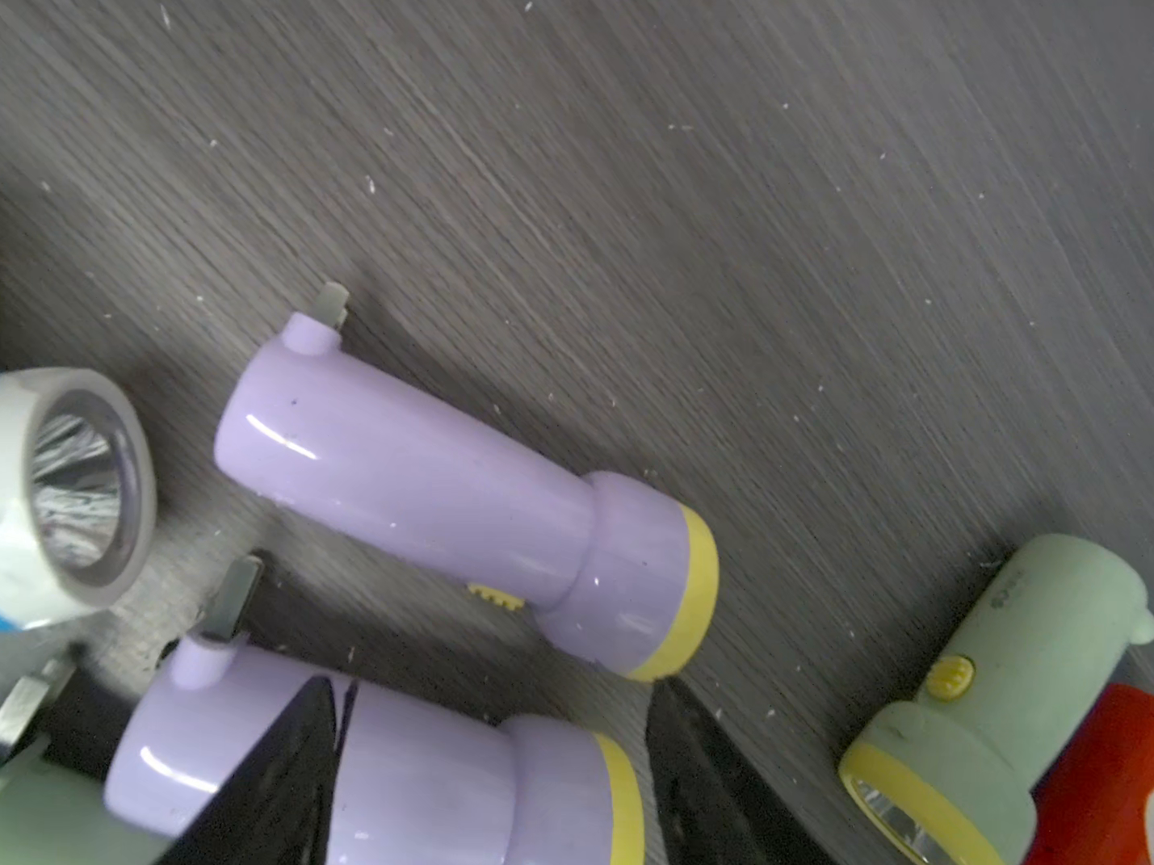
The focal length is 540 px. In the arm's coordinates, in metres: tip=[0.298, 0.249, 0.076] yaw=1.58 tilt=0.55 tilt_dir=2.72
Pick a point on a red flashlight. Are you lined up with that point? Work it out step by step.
Red flashlight: at (1119, 789)
Where the gripper would land: (455, 586)
Offset right in the picture: about 0.240 m
Offset up in the picture: about -0.078 m
Picture right, in the arm's axes = (cos(yaw), sin(yaw)) = (cos(1.58), sin(1.58)) = (-0.009, 1.000)
Picture up, in the arm's axes = (-sin(yaw), cos(yaw)) = (-1.000, -0.009)
Move = offset right * picture right + offset up * picture up = 0.240 * (-0.009, 1.000) + (-0.078) * (-1.000, -0.009) = (0.076, 0.241) m
New position = tip + move = (0.298, 0.249) + (0.076, 0.241) = (0.374, 0.490) m
Distance to move = sqrt(0.076^2 + 0.241^2) = 0.253 m
Lined up (within 0.02 m)? 0.253 >= 0.02, so no
